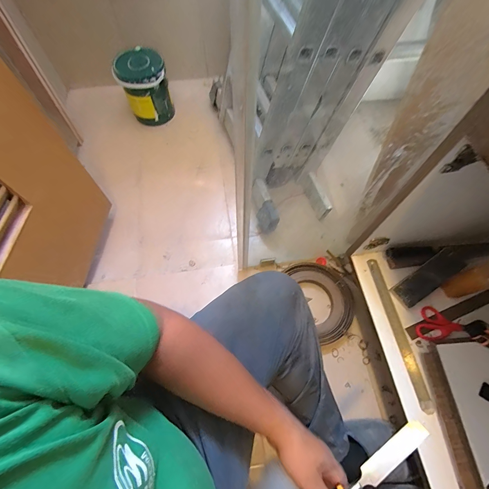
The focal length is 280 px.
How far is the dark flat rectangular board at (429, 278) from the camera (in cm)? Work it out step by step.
Opposite edges: (399, 300), (458, 255)
Physical size ≈ 17.5 cm
Size in the image = sqrt((458 - 399)^2 + (300 - 255)^2) = 74 px
Depth = focal length * physical size / size in the image = 280 * 17.5 / 74 = 66.2 cm
